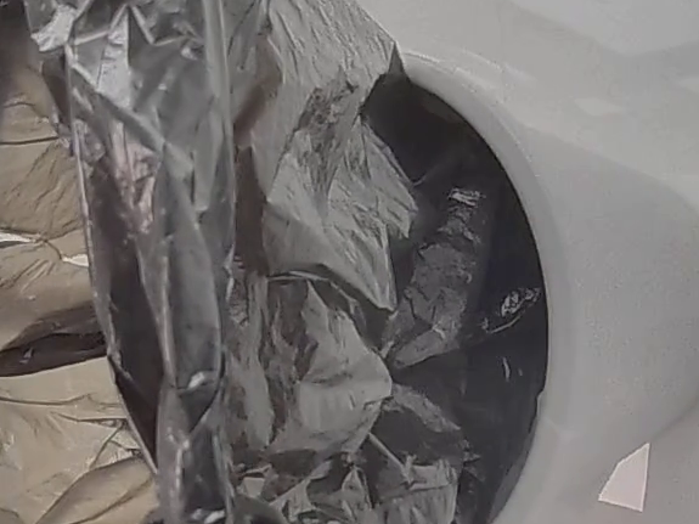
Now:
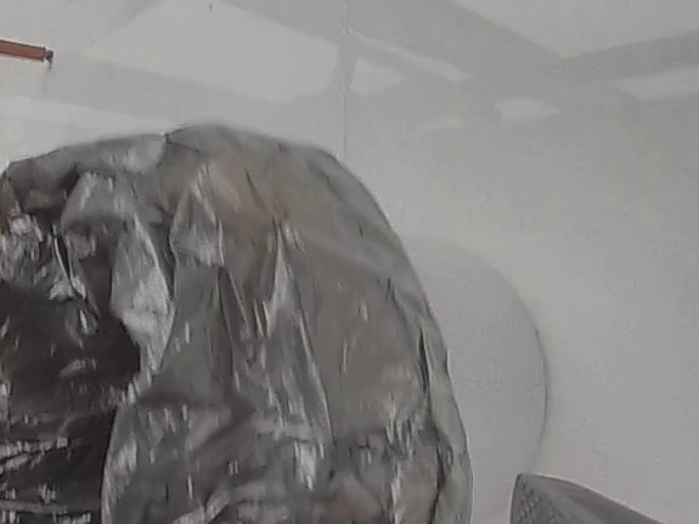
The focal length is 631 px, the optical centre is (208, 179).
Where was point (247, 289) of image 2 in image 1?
moved
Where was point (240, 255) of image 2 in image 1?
moved
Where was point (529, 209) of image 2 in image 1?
out of view
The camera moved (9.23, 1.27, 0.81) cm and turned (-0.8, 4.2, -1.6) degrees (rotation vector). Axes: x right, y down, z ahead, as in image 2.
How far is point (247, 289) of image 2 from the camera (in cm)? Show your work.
Match in image 1: it moved, so can't triangulate
Depth by eye ≈ 16.5 cm
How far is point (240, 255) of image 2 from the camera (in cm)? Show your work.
Match in image 1: it moved, so can't triangulate
Depth by eye ≈ 16.7 cm
